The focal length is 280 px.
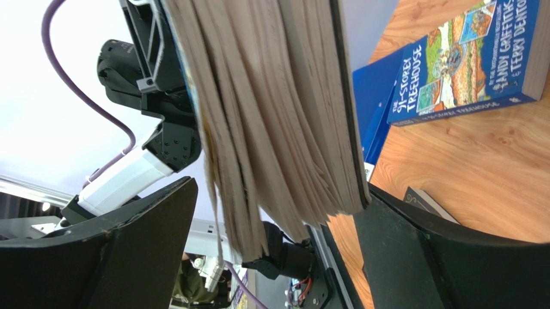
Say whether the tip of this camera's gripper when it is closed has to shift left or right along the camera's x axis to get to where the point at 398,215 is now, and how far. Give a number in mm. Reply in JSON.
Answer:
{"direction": "right", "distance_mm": 43}

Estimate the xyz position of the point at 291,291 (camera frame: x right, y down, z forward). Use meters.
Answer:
(0.042, 0.283, 0.565)

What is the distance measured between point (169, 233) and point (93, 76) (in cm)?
72.3

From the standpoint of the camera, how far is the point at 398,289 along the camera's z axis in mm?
90

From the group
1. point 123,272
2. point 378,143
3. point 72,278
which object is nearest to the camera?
point 72,278

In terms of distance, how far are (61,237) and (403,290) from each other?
0.326 feet

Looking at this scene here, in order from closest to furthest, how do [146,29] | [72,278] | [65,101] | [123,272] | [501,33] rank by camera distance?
[72,278] < [123,272] < [146,29] < [501,33] < [65,101]

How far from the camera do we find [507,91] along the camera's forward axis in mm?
264

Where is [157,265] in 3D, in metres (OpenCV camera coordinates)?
(-0.043, 0.043, 0.105)

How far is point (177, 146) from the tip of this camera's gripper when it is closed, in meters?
0.230

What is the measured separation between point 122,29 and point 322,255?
671 millimetres

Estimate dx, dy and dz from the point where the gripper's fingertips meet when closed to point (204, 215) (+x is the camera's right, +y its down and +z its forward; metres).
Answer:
(-0.199, 0.168, 0.681)

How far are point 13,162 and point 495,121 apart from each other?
1051mm

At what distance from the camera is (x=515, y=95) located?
0.259 metres

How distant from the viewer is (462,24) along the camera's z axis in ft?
1.129

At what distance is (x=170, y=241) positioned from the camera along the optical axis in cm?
11.7

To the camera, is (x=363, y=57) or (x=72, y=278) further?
(x=363, y=57)

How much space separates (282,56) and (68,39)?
779 mm

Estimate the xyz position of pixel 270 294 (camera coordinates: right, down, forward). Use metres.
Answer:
(-0.003, 0.330, 0.644)

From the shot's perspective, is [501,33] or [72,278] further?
[501,33]

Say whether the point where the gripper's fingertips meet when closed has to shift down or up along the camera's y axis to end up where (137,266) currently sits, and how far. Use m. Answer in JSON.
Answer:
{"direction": "down", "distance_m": 0.020}

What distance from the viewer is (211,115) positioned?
0.082 meters

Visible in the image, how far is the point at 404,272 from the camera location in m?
0.086

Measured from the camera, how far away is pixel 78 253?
0.064m

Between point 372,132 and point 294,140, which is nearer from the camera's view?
point 294,140

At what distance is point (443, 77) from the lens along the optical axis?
35.3 centimetres

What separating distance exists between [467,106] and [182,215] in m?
0.328
